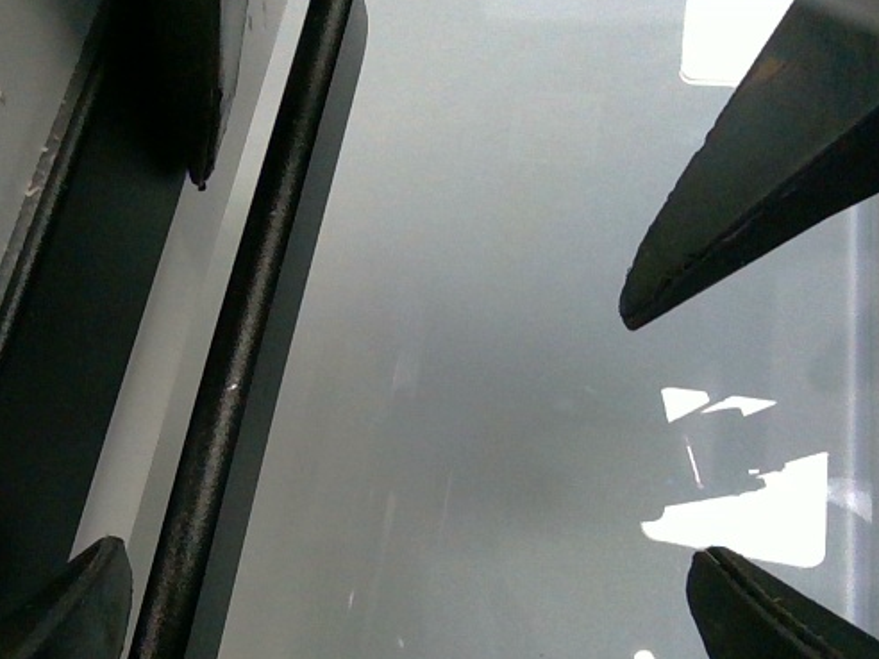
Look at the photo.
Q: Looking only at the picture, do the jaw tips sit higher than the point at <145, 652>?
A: yes
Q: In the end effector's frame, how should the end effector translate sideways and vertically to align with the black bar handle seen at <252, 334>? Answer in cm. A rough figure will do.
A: 2cm to the left; 3cm up
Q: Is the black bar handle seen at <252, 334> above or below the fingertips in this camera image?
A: above
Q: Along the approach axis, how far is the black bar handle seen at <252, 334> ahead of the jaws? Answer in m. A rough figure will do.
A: 0.01m
